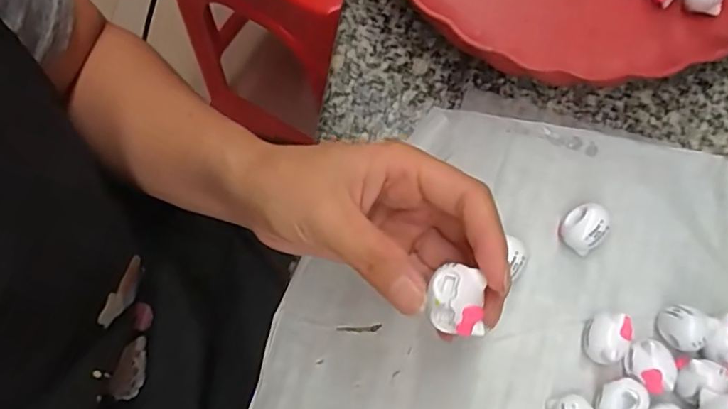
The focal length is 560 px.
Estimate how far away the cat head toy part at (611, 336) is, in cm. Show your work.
Endpoints: (608, 312), (608, 366)
Actual span ~ 2.7 cm
Span in the image = 366 - 312 = 54 px
Depth = focal length * actual span / span in the image = 560 * 2.7 / 54 = 28.0 cm
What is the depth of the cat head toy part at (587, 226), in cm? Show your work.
Endpoints: (601, 205), (568, 249)
Actual span ~ 2.8 cm
Span in the image = sqrt((601 - 568)**2 + (249 - 205)**2) = 55 px
Depth = focal length * actual span / span in the image = 560 * 2.8 / 55 = 28.5 cm
